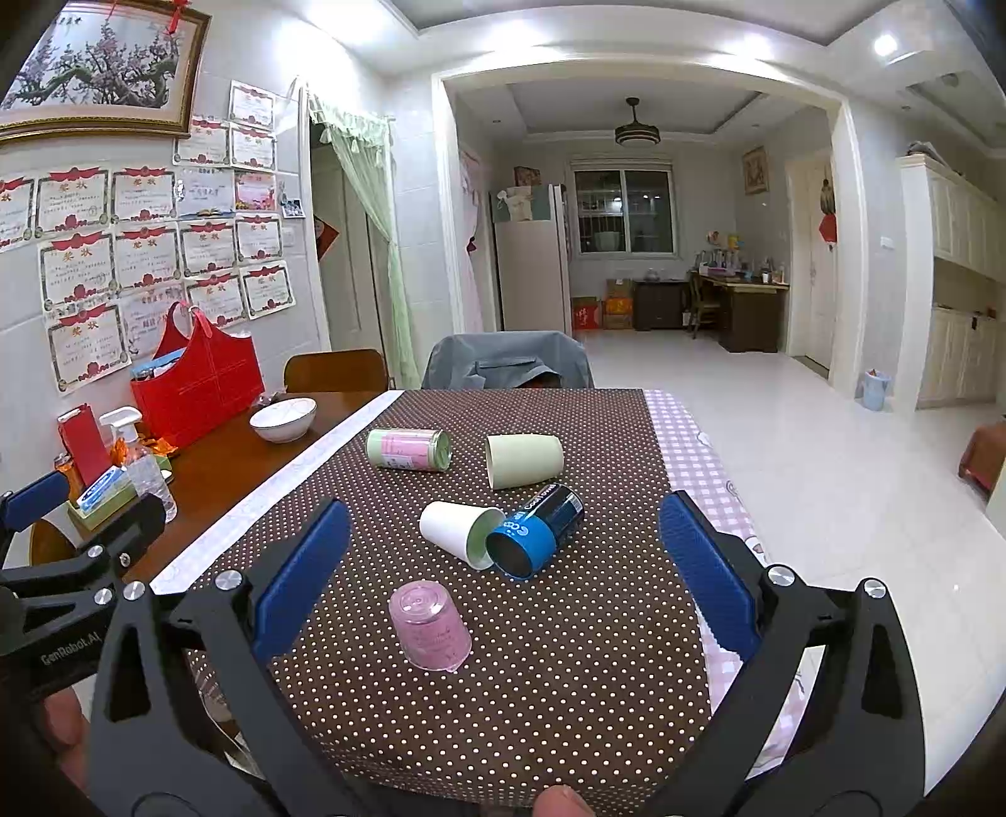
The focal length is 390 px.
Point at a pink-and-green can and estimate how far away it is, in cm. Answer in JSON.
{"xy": [409, 449], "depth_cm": 59.5}
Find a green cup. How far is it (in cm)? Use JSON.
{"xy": [523, 460], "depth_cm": 53.1}
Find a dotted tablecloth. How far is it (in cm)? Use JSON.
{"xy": [566, 659], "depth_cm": 28.1}
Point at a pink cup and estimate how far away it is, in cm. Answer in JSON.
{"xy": [429, 626], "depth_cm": 26.7}
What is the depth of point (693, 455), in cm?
58.2
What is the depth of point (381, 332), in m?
2.572
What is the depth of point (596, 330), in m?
4.699
